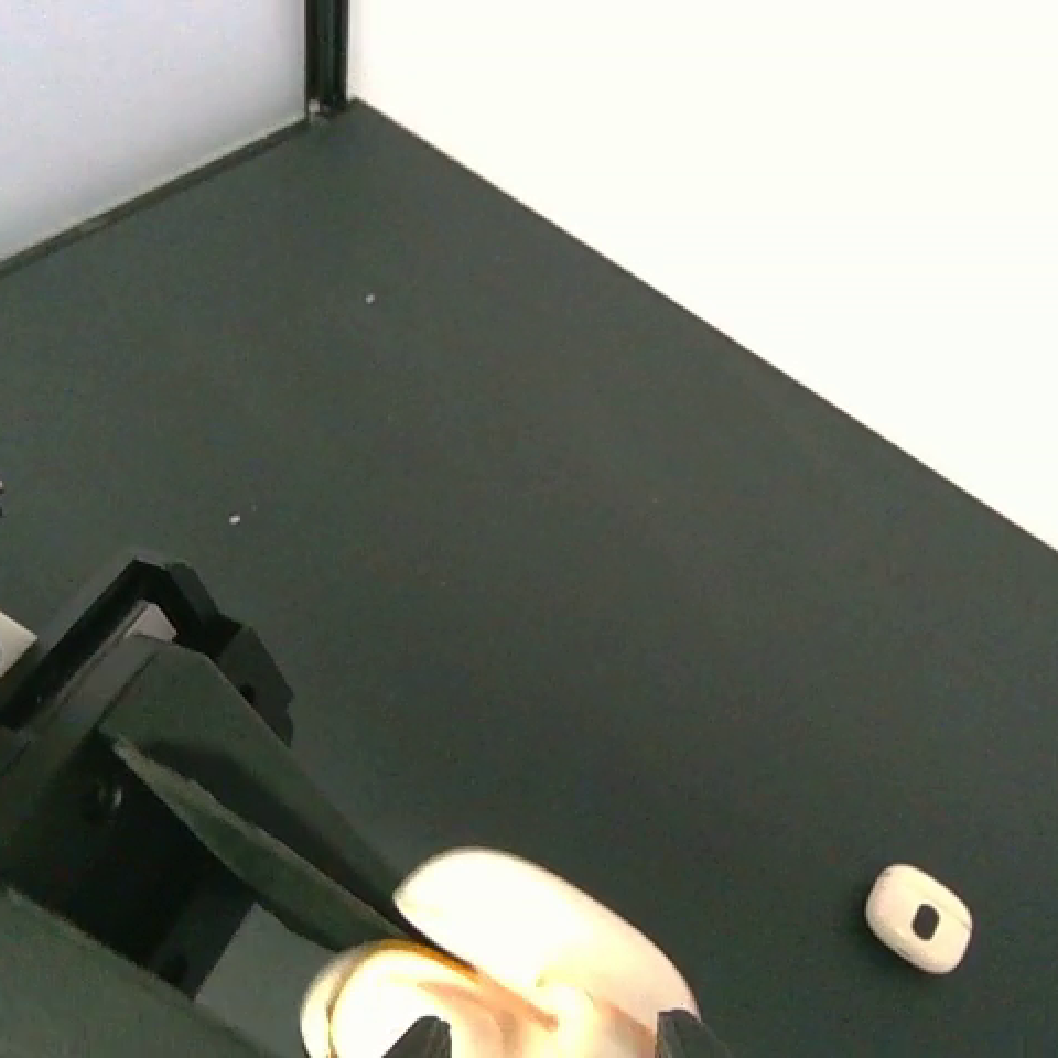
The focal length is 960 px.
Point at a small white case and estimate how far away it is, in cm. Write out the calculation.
Position in the image: (920, 920)
Edges: (896, 954), (942, 884)
Apparent span = √((942 − 896)² + (954 − 884)²) = 84 px
True span ≈ 4.6 cm
Distance from the camera = focal length × true span ÷ apparent span = 960 × 4.6 ÷ 84 = 52.6 cm
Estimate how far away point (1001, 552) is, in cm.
69.9
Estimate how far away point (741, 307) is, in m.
0.76
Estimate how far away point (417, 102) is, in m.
0.85
